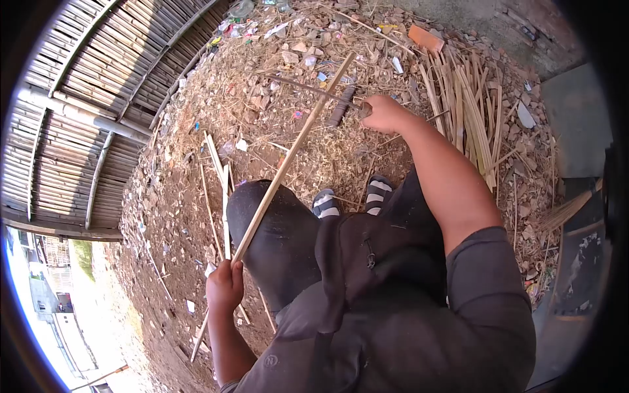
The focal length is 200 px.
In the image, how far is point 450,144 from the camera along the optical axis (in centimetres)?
26.4

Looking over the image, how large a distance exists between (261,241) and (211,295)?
16.4 centimetres

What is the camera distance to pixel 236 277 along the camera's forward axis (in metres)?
0.380

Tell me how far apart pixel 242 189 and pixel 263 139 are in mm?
540

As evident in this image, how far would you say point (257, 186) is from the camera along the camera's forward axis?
16.95 inches

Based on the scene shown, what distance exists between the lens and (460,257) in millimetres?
200

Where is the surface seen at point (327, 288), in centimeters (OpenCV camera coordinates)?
(2.0, 12.0, 23.4)

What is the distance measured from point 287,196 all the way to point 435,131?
1.073 feet

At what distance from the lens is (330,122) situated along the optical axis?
83.7cm

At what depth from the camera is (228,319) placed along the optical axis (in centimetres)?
33.6

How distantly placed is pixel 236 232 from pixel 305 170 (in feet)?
1.583

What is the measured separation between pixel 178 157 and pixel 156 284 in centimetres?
92.7

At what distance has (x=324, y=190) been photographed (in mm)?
791

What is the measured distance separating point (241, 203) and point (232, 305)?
0.729 feet

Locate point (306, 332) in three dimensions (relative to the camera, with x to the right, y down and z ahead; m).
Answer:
(-0.008, 0.202, 0.243)

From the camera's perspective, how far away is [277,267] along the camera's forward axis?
1.312 ft

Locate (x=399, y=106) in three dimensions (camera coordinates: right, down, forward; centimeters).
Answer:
(17.5, -17.3, 34.7)

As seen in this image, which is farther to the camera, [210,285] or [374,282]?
[210,285]

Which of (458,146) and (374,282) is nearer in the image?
(374,282)

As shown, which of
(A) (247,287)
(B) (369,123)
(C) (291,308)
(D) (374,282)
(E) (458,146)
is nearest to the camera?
(D) (374,282)

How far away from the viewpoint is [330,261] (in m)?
0.272

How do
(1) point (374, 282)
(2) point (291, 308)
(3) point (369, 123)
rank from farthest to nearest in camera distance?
(3) point (369, 123), (2) point (291, 308), (1) point (374, 282)
